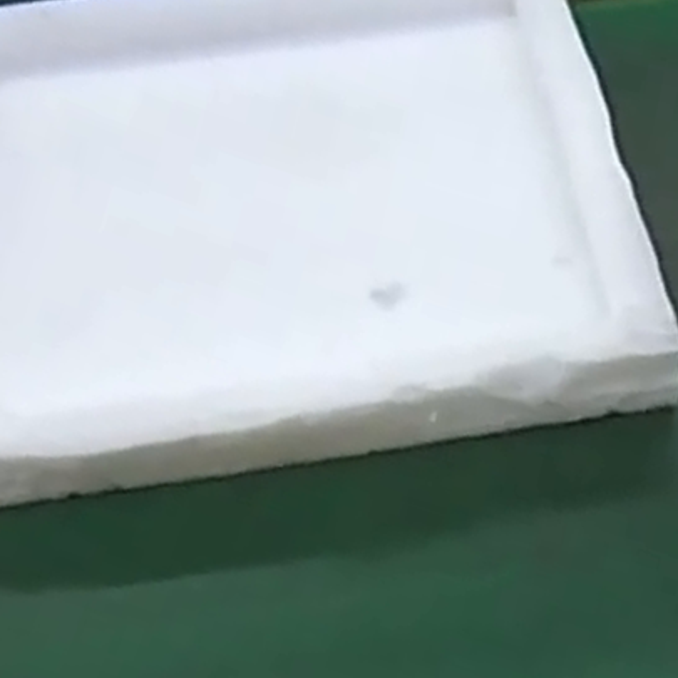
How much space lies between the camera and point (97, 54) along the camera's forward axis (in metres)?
0.709

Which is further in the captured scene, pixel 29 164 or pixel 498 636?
pixel 29 164

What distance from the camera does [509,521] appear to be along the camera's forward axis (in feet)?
1.763

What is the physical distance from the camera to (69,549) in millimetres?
557

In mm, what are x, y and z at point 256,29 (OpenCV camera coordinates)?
(-47, -177, 725)

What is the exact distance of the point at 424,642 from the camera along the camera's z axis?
1.693 feet

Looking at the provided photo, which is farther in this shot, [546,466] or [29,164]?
[29,164]

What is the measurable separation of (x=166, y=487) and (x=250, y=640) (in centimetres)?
7.4

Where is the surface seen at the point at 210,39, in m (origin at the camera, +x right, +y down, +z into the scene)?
(-0.073, -0.170, 0.723)

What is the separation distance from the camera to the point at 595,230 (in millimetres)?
579

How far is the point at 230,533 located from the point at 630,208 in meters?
0.226

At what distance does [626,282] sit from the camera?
55.1 cm

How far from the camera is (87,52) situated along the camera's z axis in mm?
708

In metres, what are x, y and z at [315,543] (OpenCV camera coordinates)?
(-0.009, 0.085, 0.547)

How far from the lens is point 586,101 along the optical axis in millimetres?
627

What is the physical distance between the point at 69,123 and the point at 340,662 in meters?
0.327

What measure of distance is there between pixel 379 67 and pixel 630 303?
0.243 meters

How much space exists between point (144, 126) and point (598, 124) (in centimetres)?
24.7

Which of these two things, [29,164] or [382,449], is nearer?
[382,449]

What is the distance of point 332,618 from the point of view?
0.529 metres

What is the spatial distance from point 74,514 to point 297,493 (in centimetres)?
9.4
